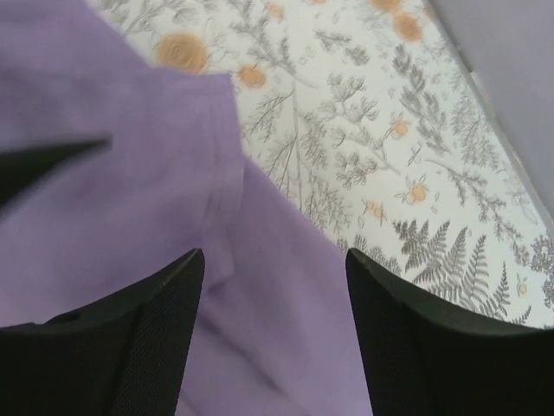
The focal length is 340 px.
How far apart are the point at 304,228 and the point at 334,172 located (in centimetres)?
5.4

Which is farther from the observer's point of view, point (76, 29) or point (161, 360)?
point (76, 29)

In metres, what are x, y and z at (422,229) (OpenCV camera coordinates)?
(0.120, 0.014, 0.279)

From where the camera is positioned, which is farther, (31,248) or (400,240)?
(400,240)

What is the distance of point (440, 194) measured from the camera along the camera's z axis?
289 mm

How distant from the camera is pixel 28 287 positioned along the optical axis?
20.2cm

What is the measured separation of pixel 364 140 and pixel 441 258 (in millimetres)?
116

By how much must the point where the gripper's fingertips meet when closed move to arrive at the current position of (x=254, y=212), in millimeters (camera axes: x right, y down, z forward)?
(-14, -18, 90)

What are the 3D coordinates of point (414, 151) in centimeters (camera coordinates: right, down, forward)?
(11.8, -5.2, 29.2)

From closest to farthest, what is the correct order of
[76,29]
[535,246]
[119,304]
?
[119,304]
[76,29]
[535,246]

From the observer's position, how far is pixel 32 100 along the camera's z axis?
22.7 centimetres

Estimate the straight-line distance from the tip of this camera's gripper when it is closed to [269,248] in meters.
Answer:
0.09

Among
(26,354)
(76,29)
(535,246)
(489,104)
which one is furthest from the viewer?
(489,104)

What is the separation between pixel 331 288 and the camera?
9.81 inches

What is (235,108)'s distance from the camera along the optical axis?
0.26m

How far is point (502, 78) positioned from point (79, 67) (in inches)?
14.58

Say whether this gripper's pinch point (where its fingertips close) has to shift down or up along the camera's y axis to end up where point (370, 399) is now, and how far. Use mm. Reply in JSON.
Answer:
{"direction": "down", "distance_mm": 44}

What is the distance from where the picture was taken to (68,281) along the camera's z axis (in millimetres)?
207

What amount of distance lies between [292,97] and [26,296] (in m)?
0.23

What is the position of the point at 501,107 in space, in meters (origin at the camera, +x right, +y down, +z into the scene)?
(0.220, -0.103, 0.330)

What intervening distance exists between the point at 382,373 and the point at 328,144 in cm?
20.1

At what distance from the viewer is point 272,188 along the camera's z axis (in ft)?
0.80

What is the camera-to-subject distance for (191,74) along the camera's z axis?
0.26m

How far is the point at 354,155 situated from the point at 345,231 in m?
0.06

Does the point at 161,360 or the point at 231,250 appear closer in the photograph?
the point at 161,360

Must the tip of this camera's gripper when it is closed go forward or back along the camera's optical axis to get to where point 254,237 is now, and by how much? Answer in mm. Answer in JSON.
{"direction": "forward", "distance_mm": 88}

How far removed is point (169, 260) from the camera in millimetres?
217
